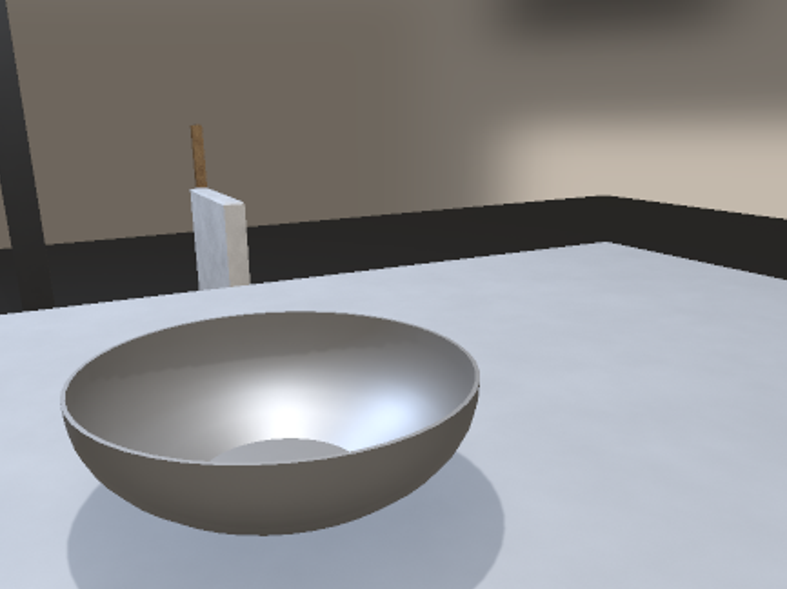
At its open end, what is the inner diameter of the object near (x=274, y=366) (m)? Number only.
0.16
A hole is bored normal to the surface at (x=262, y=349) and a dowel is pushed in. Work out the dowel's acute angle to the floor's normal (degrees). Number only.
66
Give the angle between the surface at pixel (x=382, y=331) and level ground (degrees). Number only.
84
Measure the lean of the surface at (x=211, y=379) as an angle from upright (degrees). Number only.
40
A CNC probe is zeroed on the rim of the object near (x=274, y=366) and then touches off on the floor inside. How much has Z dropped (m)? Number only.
0.05
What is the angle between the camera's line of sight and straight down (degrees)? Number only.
75
